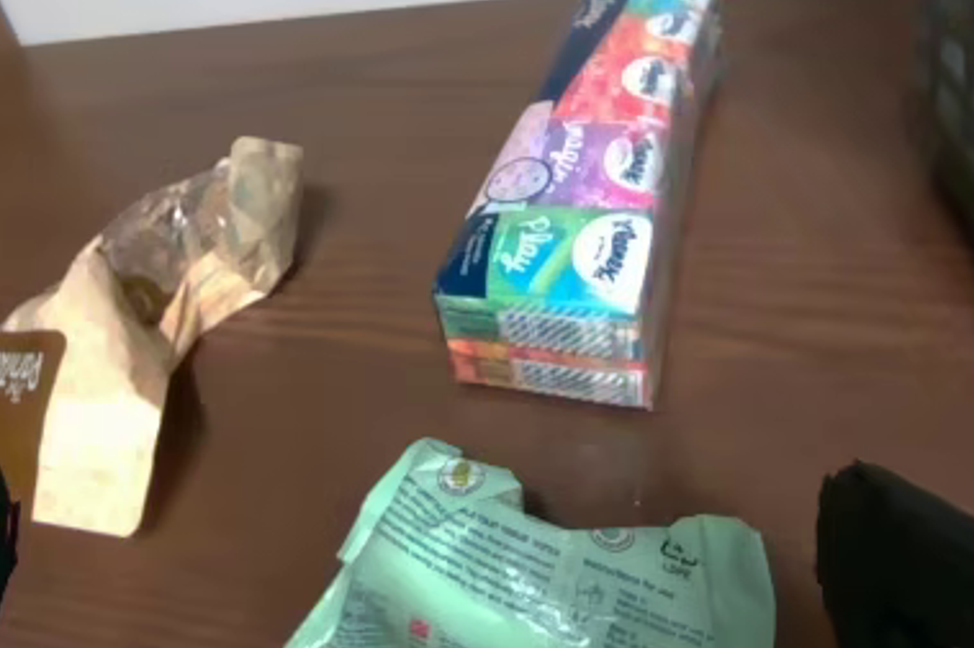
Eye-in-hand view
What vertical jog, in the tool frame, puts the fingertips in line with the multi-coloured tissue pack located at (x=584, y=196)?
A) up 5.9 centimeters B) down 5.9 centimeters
B
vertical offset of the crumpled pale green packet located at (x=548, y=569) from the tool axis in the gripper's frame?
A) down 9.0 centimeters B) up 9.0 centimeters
A
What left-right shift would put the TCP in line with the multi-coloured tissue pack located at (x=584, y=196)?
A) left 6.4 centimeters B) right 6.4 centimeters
B
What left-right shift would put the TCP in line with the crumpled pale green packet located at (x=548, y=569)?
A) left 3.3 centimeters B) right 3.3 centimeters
B
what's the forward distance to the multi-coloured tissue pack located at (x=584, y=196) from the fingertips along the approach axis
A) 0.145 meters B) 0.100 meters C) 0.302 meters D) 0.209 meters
D
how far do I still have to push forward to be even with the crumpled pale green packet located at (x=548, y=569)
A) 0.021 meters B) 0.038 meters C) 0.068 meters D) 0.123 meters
C
